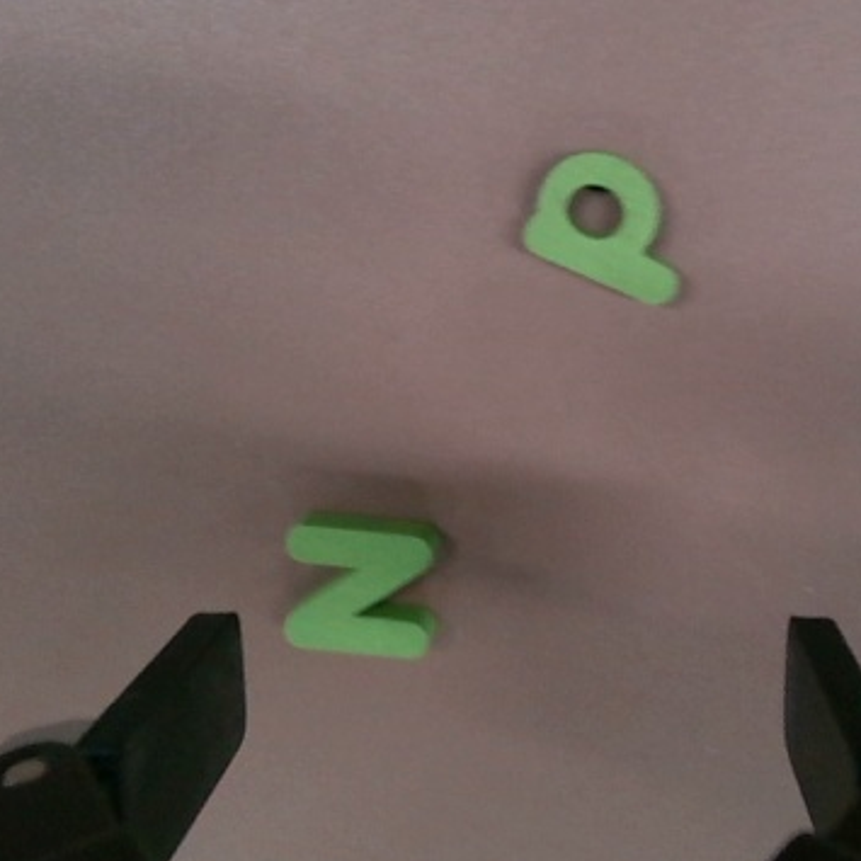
1. Estimate how far the small green letter located at (x=617, y=258) sits to the left or right of the gripper tips. Tell me briefly.
I'd say 0.8 inches right.
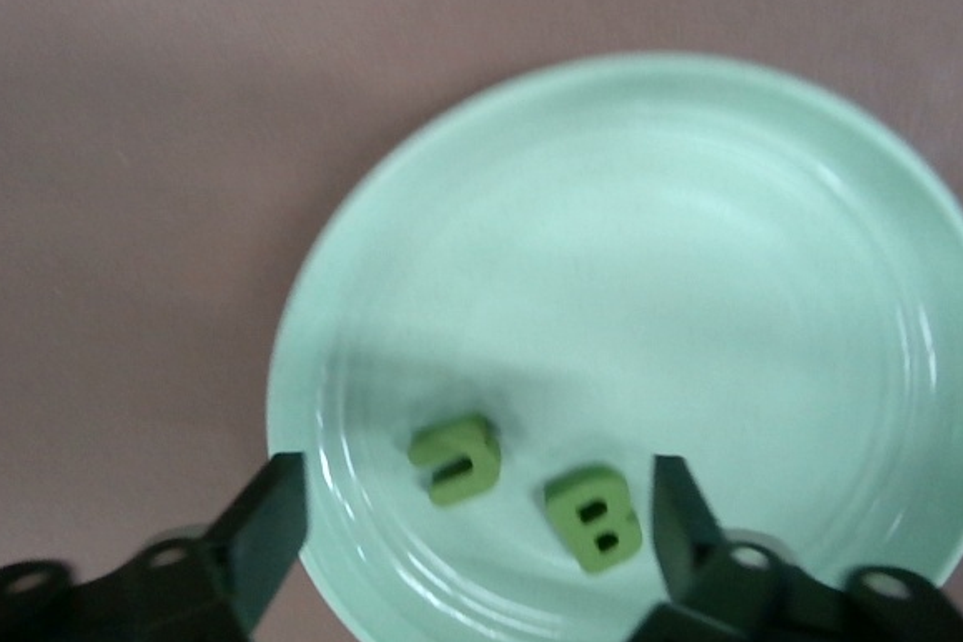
2. Estimate how far the small green letter located at (x=589, y=503) sits to the left or right of the gripper tips. Tell me briefly.
I'd say 1.2 inches right.
